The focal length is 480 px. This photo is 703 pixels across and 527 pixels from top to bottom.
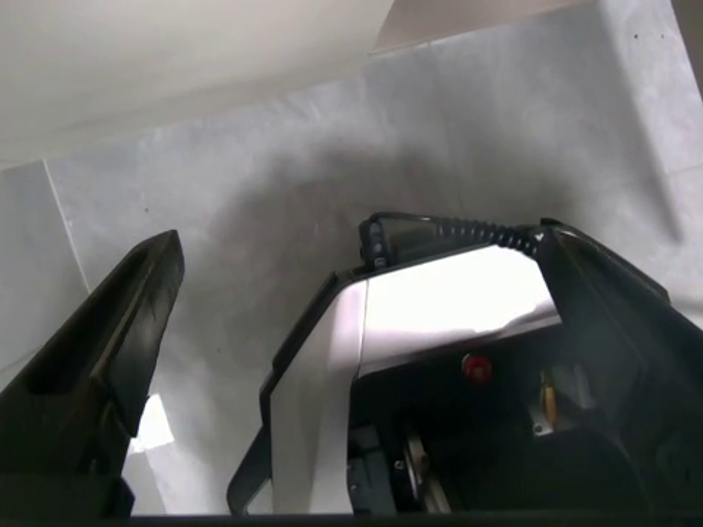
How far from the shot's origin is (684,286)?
0.78 metres

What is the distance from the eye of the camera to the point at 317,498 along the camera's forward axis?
1.608 feet

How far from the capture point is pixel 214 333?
689 mm

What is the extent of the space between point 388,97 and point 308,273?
0.874 ft

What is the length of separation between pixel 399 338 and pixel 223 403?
377 millimetres

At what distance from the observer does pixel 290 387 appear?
0.46 metres

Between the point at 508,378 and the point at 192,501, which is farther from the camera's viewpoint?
the point at 192,501

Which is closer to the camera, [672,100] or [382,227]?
[382,227]

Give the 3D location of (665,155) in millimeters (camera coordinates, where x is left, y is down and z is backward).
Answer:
(-464, -159, -724)

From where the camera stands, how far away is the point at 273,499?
0.51m

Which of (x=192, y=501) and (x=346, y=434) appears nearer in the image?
(x=346, y=434)

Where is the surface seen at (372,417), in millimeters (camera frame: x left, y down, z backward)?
(-22, 161, -496)

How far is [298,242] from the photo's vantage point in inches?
26.46

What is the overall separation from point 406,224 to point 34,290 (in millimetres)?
422

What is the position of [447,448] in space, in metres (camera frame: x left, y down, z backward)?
(-0.105, 0.204, -0.525)

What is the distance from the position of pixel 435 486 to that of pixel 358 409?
0.381 feet

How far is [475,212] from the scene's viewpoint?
0.71 meters

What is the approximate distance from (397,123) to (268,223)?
8.84 inches

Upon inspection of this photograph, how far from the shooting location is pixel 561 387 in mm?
521

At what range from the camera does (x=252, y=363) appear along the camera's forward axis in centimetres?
71.0

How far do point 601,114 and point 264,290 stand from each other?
54.2 cm
